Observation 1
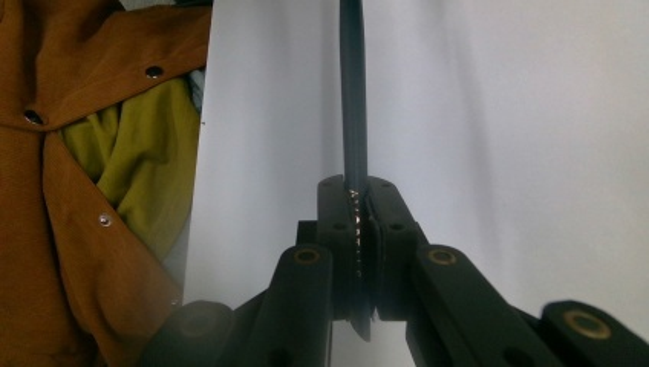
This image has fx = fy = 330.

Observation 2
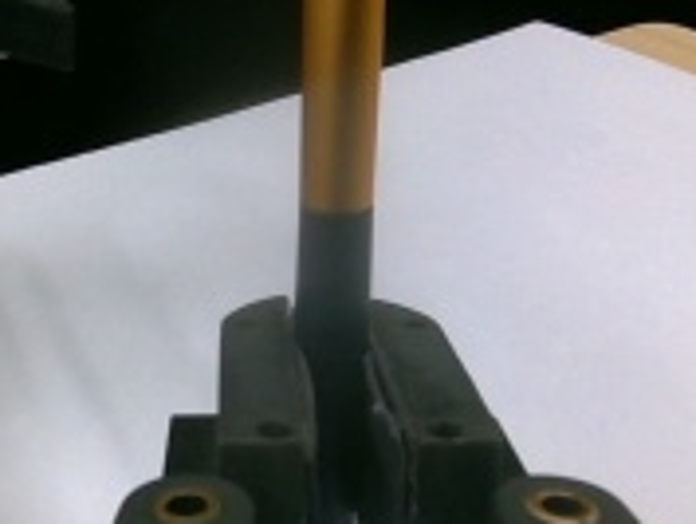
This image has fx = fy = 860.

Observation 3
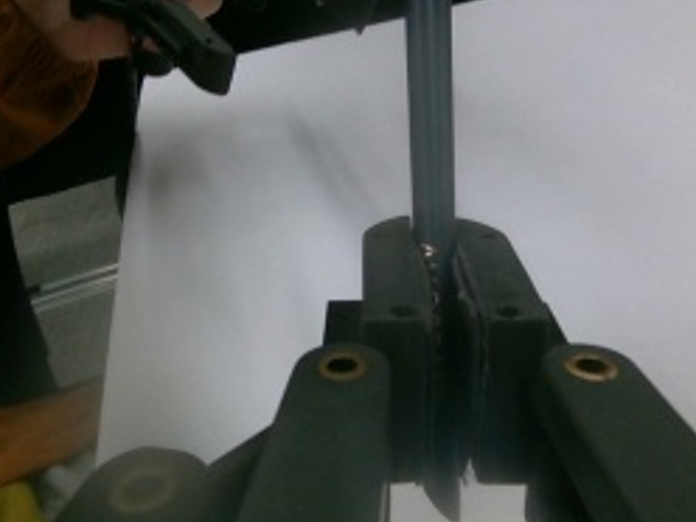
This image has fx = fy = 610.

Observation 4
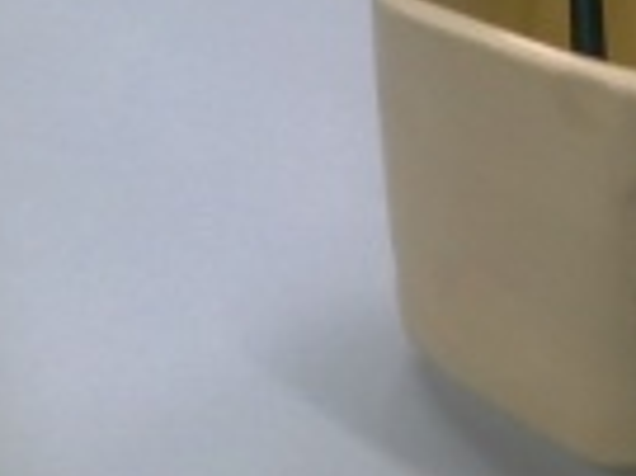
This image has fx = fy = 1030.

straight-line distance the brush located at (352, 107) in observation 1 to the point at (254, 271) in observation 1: 0.131 m
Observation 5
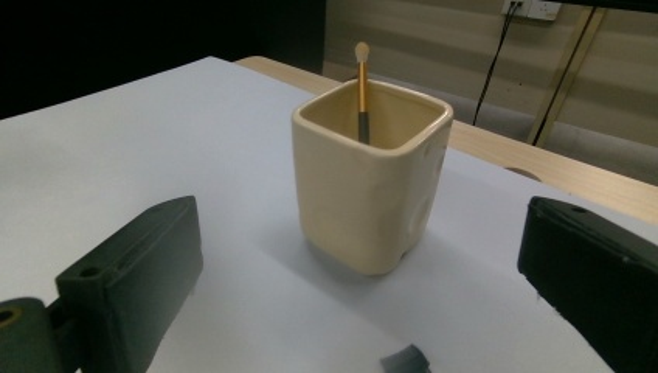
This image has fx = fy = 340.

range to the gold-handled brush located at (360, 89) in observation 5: 0.243 m
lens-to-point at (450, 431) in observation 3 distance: 0.088 m
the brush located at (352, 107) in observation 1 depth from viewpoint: 0.096 m
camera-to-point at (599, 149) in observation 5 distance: 1.242 m
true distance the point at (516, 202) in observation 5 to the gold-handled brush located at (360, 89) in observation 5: 0.182 m
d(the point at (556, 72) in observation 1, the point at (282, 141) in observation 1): 0.155 m
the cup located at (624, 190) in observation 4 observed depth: 0.188 m
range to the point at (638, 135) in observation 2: 0.467 m
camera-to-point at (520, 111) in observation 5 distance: 1.335 m
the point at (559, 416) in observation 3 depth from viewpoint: 0.064 m
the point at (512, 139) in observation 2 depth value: 0.479 m
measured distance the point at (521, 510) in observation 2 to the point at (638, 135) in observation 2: 0.428 m
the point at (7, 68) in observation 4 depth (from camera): 0.434 m
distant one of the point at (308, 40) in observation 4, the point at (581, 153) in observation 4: The point at (308, 40) in observation 4
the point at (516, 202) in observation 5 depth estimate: 0.306 m
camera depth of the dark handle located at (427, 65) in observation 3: 0.091 m
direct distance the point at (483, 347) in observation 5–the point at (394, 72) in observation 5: 1.523 m
